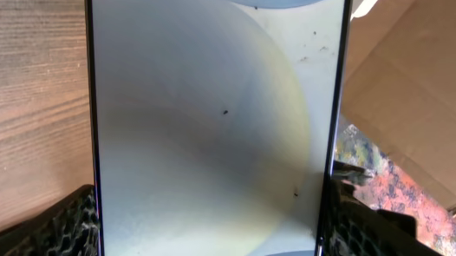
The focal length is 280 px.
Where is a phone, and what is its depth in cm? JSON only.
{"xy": [218, 17], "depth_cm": 7.6}
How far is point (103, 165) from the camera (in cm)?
8.5
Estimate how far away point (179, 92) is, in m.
0.080
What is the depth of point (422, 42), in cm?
75.8
